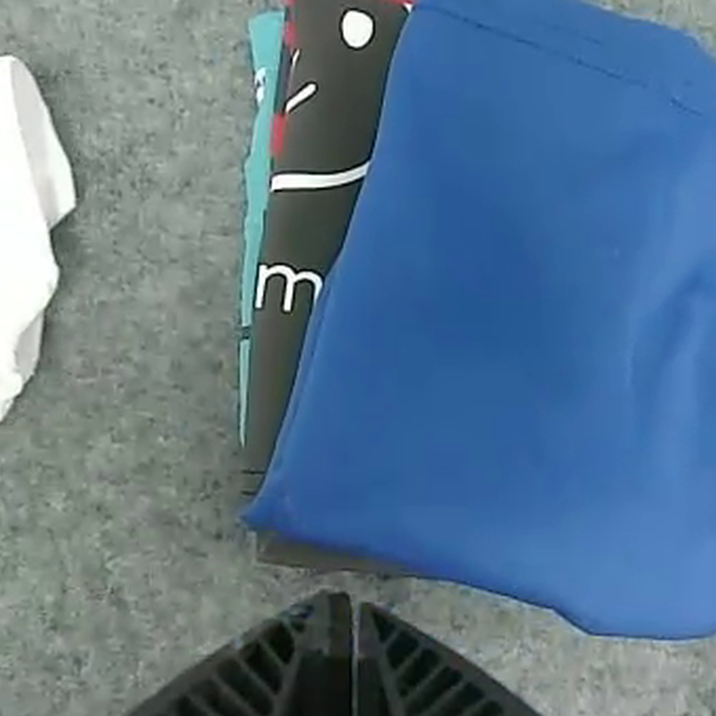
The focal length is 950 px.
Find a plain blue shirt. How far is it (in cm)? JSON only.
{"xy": [569, 342], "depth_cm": 26.5}
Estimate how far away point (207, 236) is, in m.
0.317
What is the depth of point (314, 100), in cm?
27.8
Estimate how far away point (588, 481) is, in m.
0.261
